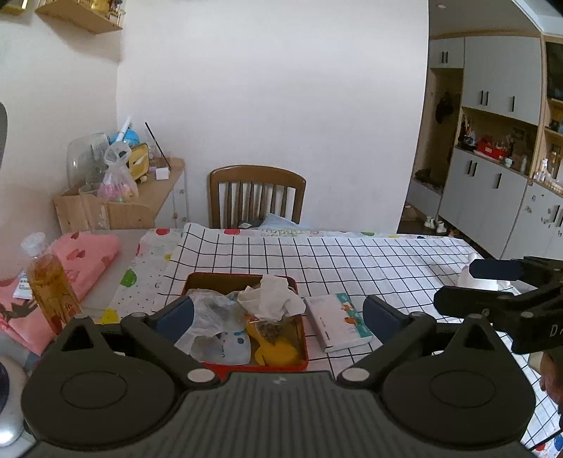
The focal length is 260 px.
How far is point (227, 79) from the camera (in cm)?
105.5
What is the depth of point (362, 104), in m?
1.201
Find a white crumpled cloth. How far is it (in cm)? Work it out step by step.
Location: (273, 299)
Opposite edges: (254, 316), (289, 288)
Size in the image = √((289 - 254)² + (316 - 288)²) = 45 px
True size ≈ 6.2 cm
Distance = focal length × true size / size in the image = 260 × 6.2 / 45 = 35.8 cm
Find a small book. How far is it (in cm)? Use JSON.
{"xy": [338, 322], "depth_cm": 40.9}
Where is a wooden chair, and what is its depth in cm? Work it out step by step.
Location: (257, 197)
Opposite edges: (208, 198), (304, 193)
Size in the image = √((304 - 208)² + (198 - 193)²) = 96 px
True size ≈ 46.0 cm
Distance = focal length × true size / size in the image = 260 × 46.0 / 96 = 124.6 cm
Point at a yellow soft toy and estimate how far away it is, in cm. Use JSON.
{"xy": [278, 352], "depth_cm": 32.6}
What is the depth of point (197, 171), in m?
1.238
